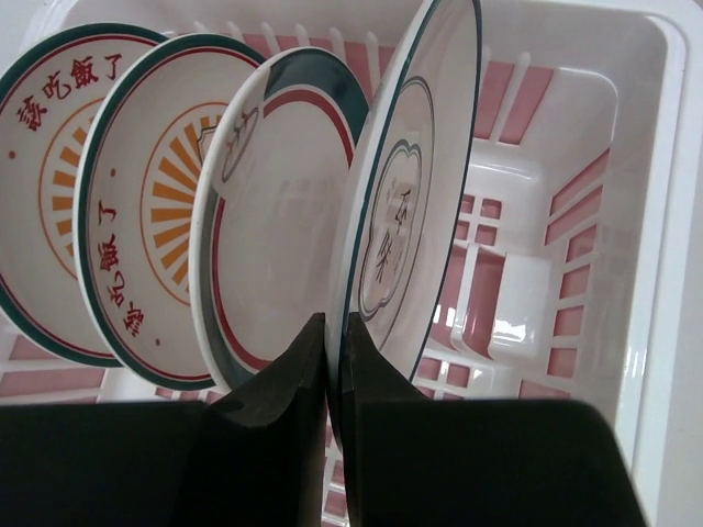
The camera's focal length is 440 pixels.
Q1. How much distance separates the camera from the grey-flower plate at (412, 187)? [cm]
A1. Approximately 18.0 cm.

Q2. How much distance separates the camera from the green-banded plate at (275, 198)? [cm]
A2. Approximately 20.4 cm.

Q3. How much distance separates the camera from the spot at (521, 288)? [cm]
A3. Approximately 24.8 cm.

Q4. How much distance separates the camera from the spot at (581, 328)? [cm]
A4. Approximately 19.6 cm.

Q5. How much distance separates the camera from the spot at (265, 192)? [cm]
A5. Approximately 19.6 cm.

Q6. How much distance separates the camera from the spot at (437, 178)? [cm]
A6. Approximately 20.0 cm.

